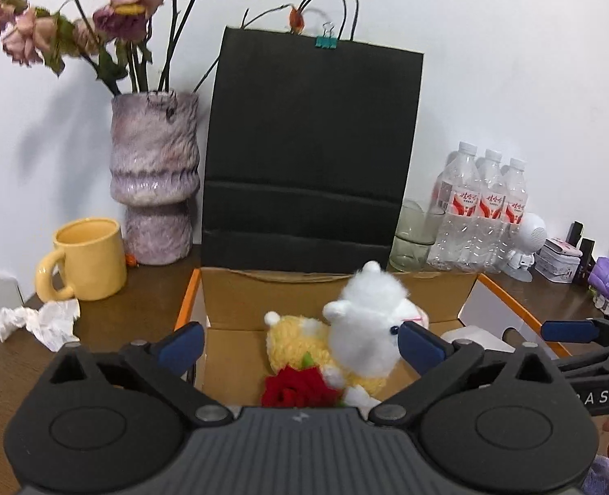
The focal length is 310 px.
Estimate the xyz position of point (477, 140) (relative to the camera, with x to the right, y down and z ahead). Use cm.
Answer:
(31.5, -19.5, 46.6)

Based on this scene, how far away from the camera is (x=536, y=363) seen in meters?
0.069

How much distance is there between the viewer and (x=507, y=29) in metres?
0.368

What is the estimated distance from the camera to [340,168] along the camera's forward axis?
0.365m

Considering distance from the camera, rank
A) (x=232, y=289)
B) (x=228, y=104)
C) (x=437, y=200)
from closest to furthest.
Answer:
(x=232, y=289) < (x=228, y=104) < (x=437, y=200)

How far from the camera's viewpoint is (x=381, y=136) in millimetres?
349

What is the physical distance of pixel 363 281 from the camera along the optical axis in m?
0.190

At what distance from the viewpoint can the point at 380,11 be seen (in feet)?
1.206

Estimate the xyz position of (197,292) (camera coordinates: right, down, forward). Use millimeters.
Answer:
(-93, 39, 251)

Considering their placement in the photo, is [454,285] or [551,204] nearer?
[454,285]

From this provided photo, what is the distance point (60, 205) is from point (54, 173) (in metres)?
0.068

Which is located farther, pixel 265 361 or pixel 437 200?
pixel 437 200

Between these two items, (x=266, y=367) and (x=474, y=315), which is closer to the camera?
(x=266, y=367)

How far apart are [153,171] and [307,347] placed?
28.0 centimetres

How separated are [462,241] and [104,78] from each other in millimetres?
607

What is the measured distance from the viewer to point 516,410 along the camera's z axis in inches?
1.94

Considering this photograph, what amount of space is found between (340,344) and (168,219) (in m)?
0.306

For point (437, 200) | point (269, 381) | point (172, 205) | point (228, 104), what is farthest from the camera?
point (437, 200)

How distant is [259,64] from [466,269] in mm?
489

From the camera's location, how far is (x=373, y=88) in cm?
32.8

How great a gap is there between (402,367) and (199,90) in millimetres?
453

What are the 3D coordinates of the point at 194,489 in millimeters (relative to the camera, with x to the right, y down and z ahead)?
(-18, 40, 36)

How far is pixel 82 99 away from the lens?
1.279 feet
